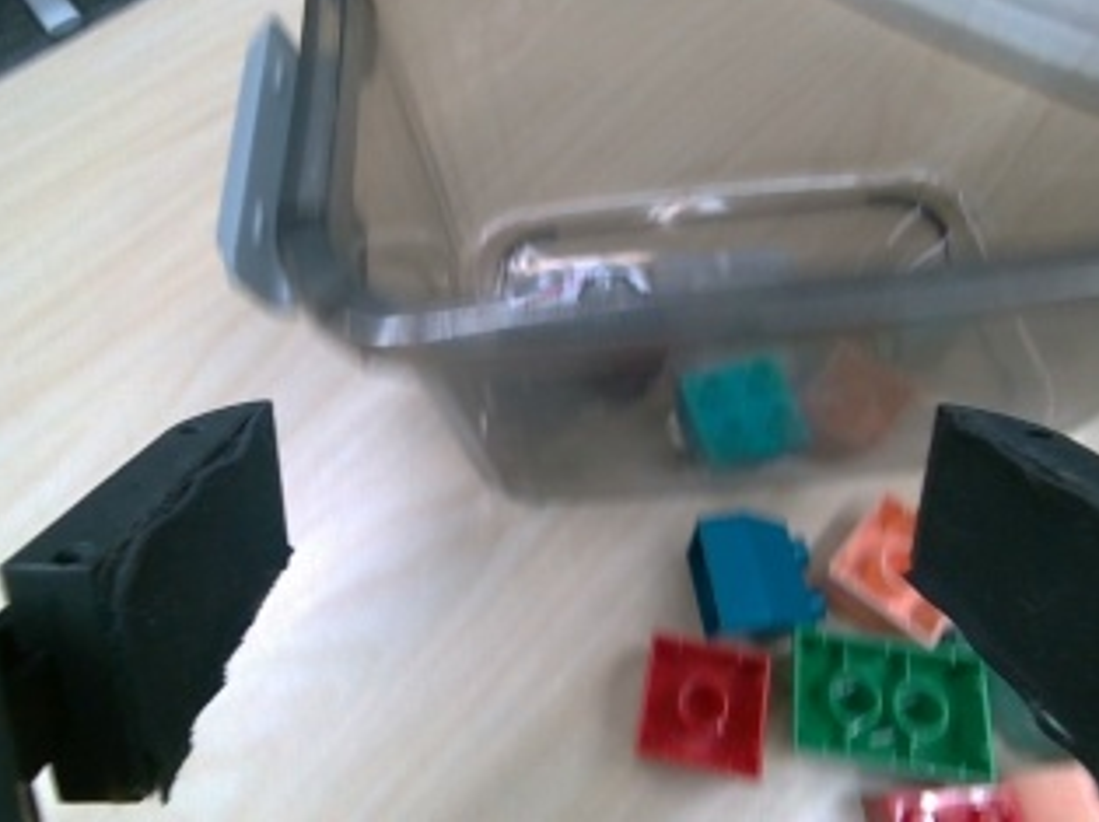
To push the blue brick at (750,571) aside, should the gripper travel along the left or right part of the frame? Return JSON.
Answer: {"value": "right"}
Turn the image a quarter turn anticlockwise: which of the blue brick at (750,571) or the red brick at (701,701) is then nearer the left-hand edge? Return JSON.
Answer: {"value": "the blue brick"}
